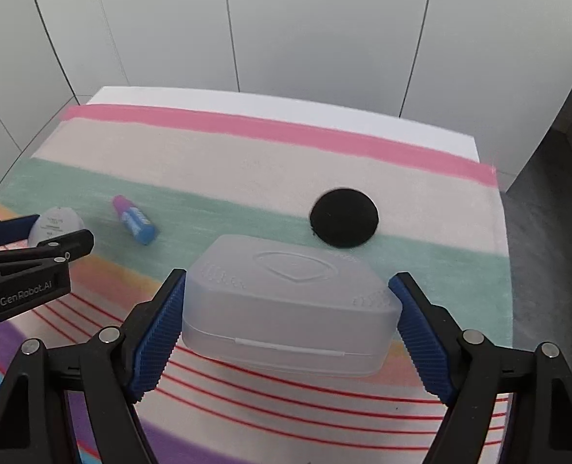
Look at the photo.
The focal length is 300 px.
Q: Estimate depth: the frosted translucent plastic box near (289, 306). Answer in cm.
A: 10.3cm or so.
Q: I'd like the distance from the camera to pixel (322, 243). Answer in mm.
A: 233mm from the camera.
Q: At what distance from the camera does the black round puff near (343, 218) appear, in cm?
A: 23.4cm.
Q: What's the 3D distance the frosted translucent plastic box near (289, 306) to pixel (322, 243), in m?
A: Somewhere around 0.134m.
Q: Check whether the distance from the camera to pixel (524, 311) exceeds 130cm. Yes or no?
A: no
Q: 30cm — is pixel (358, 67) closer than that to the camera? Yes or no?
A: no
